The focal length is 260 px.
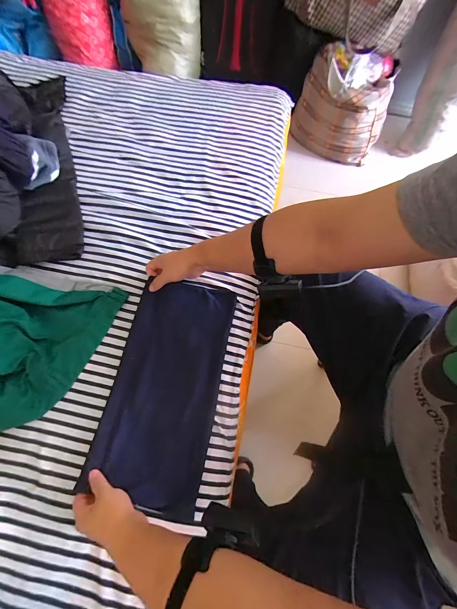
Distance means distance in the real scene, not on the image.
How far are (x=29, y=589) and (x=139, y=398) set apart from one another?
304 mm

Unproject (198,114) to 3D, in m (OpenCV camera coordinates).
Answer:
(-0.088, -0.567, 0.780)

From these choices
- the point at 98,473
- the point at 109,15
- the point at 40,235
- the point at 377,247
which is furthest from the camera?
the point at 109,15

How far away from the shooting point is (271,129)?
75.6 centimetres

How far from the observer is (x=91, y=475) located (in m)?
0.431

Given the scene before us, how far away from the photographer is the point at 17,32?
1271 millimetres

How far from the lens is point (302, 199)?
1.380 meters

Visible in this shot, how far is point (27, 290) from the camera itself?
51.2 centimetres

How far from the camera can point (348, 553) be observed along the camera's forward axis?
0.357m

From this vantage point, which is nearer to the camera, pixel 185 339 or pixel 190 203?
pixel 185 339

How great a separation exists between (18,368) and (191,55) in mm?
1520

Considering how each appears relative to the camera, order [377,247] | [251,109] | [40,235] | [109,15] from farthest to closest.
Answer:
1. [109,15]
2. [251,109]
3. [40,235]
4. [377,247]

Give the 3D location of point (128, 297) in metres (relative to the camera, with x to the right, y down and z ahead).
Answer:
(-0.215, -0.015, 0.562)

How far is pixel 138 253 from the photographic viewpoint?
0.605 meters

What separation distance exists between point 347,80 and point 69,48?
1.273 meters

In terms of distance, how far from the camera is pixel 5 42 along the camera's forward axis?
1.252 meters

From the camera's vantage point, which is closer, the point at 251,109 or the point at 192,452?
the point at 192,452

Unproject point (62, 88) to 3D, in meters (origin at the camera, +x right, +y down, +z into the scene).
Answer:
(-0.469, -0.611, 0.742)

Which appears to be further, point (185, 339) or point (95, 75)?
point (95, 75)

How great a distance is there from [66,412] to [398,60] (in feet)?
6.102

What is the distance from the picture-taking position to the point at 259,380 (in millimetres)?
1001

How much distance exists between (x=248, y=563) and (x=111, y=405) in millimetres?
338

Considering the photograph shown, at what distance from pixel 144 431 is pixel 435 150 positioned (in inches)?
71.97
